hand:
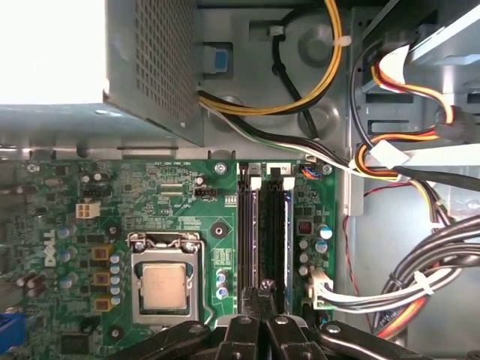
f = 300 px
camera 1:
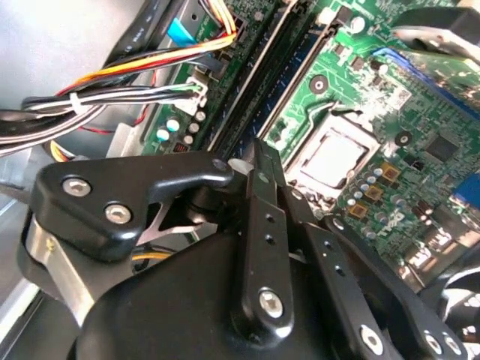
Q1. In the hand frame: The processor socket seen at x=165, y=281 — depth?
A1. 8.0 in

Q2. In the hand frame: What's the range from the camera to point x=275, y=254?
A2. 7.7 in

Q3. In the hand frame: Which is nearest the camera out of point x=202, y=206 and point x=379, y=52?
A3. Point x=379, y=52

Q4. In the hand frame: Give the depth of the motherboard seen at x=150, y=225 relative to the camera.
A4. 8.2 in

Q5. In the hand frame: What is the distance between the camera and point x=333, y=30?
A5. 5.9 in

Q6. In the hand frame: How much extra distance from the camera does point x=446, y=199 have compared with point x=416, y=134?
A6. 0.9 in

